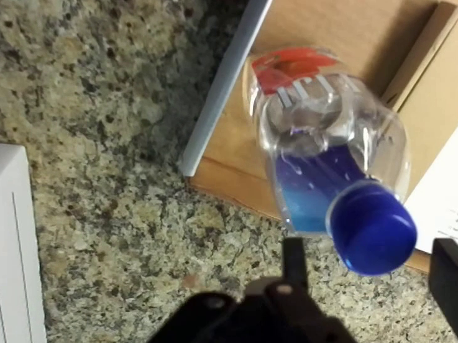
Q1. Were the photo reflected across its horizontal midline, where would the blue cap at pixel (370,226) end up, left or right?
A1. right

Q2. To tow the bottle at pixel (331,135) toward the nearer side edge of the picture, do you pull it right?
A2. yes

